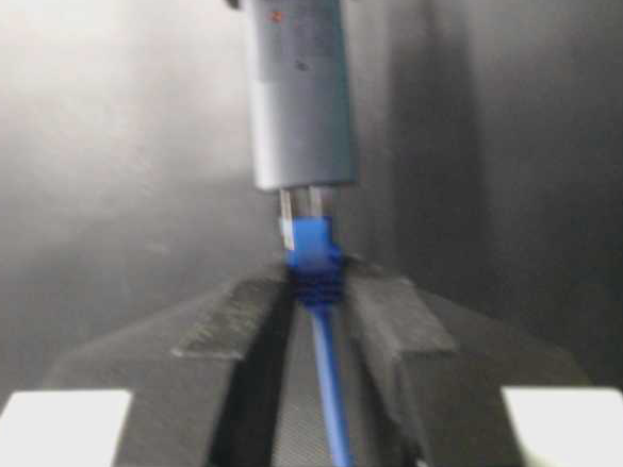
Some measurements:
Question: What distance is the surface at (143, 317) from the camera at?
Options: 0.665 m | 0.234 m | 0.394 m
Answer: 0.234 m

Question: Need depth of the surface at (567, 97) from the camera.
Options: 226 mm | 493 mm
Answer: 226 mm

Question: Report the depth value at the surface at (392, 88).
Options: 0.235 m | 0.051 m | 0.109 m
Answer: 0.235 m

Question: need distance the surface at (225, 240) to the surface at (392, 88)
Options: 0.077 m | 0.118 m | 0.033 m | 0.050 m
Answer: 0.077 m

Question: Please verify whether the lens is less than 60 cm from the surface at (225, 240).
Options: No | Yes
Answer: Yes

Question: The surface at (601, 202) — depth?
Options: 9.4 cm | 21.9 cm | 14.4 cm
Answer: 21.9 cm

